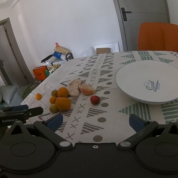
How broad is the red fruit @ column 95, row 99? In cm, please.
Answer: About 2.5 centimeters
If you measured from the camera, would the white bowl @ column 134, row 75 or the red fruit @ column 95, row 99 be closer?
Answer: The red fruit
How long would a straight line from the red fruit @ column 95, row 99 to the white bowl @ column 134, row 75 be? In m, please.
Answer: About 0.148 meters
